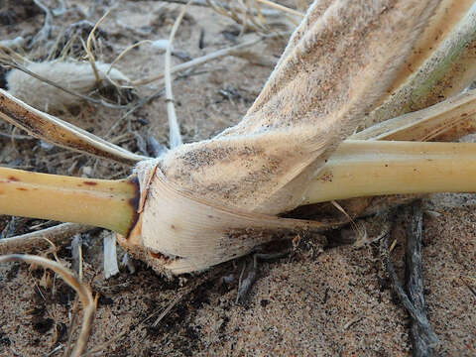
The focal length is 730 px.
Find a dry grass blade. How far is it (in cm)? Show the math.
Pixel: (207, 59)
Edge pixels: (132, 84), (289, 33)
Apparent size = sqrt((289 - 132)^2 + (84 - 33)^2) = 165 px
Actual size: about 2.4 cm
Depth = focal length * actual size / apparent size = 730 * 2.4 / 165 = 10.6 cm
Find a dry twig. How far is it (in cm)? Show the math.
Pixel: (403, 295)
Edge pixels: (390, 214), (430, 345)
Apparent size = sqrt((430 - 390)^2 + (345 - 214)^2) = 137 px
Actual size: about 1.3 cm
Depth = focal length * actual size / apparent size = 730 * 1.3 / 137 = 6.9 cm
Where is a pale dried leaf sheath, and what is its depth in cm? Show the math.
Pixel: (197, 228)
Edge pixels: (118, 236), (342, 222)
Apparent size = sqrt((342 - 118)^2 + (236 - 222)^2) = 224 px
Actual size: about 2.2 cm
Depth = focal length * actual size / apparent size = 730 * 2.2 / 224 = 7.2 cm
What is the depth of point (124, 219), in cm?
7.3
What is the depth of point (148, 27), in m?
0.13
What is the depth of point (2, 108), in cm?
7.3
